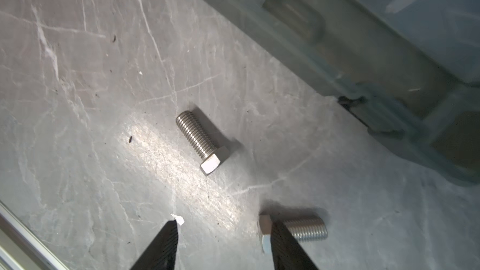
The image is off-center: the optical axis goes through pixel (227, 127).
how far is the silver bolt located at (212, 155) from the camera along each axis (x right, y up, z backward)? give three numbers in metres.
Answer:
-0.008, -0.020, -0.133
